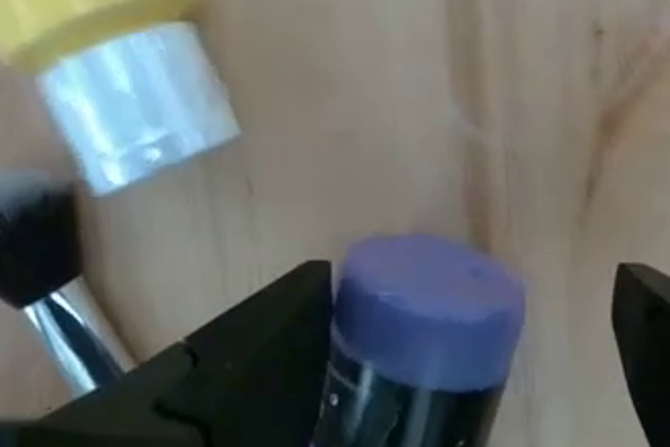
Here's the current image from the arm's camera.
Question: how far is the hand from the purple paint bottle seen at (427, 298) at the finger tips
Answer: 1.2 centimetres.

